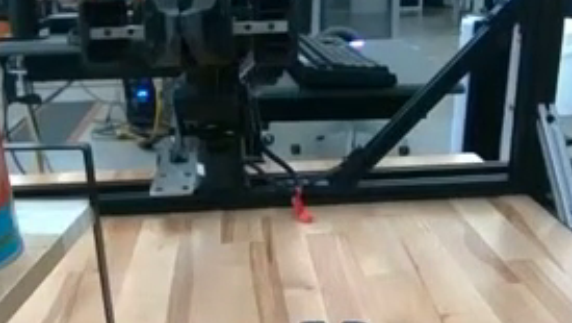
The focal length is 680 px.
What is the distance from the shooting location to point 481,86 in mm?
843

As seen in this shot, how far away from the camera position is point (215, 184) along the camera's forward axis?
2.584 ft

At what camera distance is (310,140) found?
4.171 ft

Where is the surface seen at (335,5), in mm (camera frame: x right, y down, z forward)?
(276, -862, 3886)

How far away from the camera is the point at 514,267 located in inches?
24.26

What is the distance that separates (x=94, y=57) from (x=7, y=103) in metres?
0.734

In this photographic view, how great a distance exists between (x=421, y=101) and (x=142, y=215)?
34.0 cm

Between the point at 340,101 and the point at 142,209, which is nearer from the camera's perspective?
the point at 142,209

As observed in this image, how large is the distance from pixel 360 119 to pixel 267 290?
0.653 metres

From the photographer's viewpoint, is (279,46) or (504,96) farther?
(504,96)

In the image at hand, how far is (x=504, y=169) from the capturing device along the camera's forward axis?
0.845 metres

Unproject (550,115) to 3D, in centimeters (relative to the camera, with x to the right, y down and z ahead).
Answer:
(29.9, -5.0, 77.8)

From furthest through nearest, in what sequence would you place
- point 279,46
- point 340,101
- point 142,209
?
point 340,101 > point 142,209 > point 279,46

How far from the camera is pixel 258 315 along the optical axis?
0.542 metres

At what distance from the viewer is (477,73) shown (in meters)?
0.838

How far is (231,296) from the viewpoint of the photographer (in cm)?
57.2

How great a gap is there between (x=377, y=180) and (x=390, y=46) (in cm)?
84.6

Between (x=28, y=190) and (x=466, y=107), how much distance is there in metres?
0.555

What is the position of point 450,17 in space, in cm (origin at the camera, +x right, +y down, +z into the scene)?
(116.7, -100.9, 495.0)

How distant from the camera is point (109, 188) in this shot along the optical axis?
817 millimetres

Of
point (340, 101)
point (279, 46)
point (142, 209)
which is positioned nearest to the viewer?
point (279, 46)

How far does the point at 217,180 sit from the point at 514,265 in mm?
345
